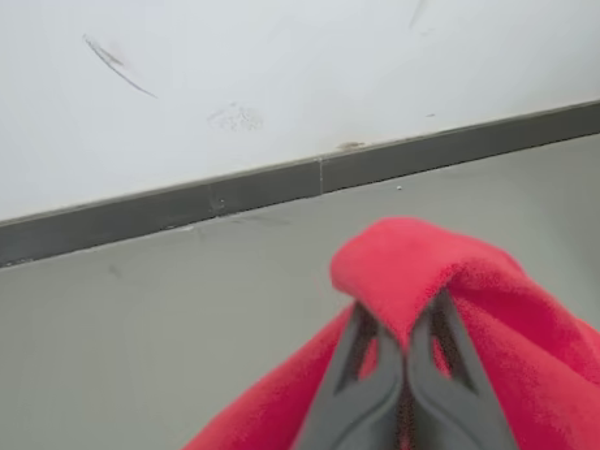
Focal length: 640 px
Along the camera's viewing axis, pixel (103, 340) is 56 cm out.
The dark baseboard at (258, 191) lies at roughly 66 cm from the camera.
The distance between the lens and pixel (587, 155) is 70 cm.
